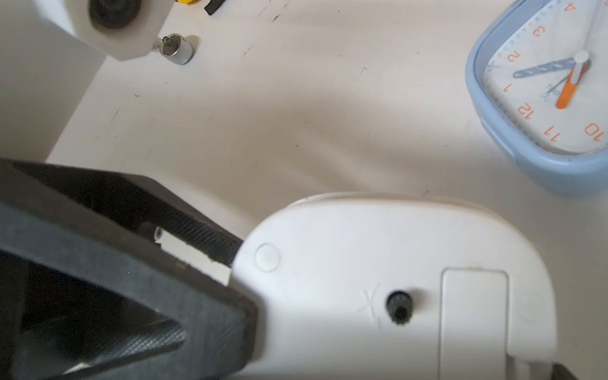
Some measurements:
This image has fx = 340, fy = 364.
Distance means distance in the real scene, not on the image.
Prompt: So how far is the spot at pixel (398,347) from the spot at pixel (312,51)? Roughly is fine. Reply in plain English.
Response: Roughly 25 centimetres.

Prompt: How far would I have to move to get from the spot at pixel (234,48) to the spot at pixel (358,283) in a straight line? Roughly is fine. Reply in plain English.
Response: Around 32 centimetres, point to point.

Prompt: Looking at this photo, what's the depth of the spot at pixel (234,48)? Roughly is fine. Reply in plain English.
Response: Depth: 35 centimetres.

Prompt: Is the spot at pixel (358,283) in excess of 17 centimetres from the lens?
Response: no

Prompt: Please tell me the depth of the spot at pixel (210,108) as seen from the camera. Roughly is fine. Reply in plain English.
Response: That's 33 centimetres.

